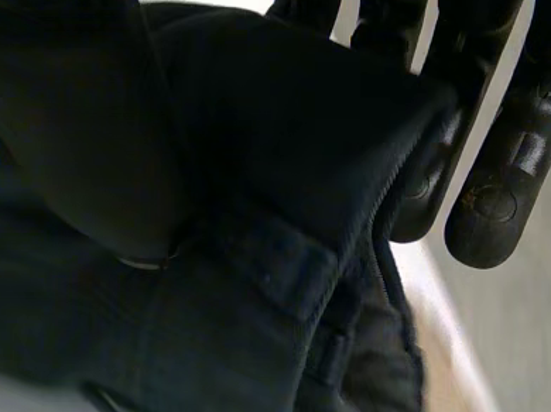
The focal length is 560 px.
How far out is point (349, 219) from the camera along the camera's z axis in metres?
0.092

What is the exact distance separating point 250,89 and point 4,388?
158mm

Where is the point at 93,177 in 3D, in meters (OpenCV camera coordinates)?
(-0.026, -0.004, 0.082)

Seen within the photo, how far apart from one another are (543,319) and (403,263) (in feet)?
0.667

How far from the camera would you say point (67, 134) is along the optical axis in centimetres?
7.5

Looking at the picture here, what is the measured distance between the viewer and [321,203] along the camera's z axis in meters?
0.093

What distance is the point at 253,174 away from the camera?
0.098 m

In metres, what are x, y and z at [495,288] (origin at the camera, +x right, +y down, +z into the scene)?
(0.264, 0.099, 0.648)

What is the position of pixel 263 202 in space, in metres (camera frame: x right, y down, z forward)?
(-0.002, 0.000, 0.095)

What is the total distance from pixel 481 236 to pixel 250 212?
0.175 ft

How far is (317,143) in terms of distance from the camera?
0.318 ft

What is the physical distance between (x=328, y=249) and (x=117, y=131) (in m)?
0.037

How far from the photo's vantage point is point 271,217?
9.4 centimetres

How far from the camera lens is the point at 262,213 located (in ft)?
0.312

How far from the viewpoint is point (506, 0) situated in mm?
115

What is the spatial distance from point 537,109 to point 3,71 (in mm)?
98

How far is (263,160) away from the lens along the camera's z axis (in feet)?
0.322
